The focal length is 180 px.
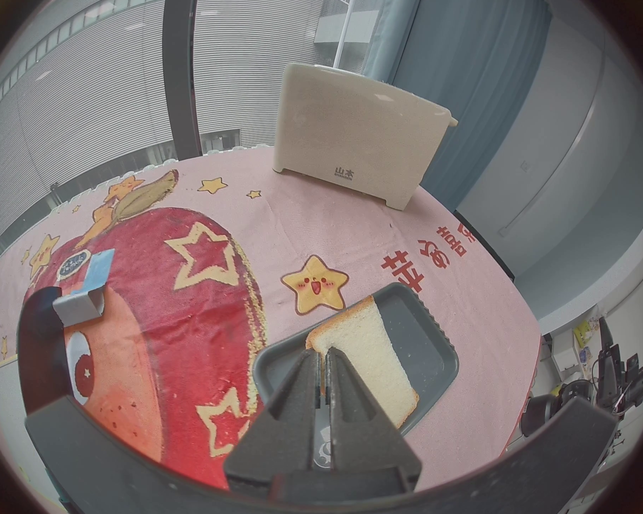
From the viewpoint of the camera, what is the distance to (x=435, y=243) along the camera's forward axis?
25.3 cm

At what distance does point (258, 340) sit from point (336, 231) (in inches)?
5.77

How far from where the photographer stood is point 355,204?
26.1 cm

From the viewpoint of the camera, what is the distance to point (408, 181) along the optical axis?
24.0 cm

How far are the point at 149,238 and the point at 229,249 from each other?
0.10 metres

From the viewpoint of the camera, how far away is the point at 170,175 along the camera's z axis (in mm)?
227

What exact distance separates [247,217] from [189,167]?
173mm

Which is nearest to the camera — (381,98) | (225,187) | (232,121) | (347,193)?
(381,98)

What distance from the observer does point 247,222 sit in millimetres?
199

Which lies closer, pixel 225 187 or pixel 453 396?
pixel 453 396

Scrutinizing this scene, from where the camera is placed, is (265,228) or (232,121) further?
(232,121)

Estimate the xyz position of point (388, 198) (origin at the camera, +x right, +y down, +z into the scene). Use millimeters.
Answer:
(101, -89, 266)

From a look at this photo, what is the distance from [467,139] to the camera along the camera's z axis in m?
0.89

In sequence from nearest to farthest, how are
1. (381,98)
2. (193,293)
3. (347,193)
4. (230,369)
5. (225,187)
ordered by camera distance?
(230,369), (193,293), (381,98), (225,187), (347,193)

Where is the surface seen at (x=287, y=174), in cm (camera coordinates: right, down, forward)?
(-5.3, -13.0, 27.4)

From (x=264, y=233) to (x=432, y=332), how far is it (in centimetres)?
19.9

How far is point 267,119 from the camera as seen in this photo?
0.60 m

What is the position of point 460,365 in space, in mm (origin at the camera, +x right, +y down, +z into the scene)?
(142, 111, 145)

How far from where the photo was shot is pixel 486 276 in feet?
0.78

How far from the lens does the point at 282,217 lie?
0.21 m

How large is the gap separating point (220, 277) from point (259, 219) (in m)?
0.08

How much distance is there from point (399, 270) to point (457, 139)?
1.24 meters

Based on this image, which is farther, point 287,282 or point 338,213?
point 338,213
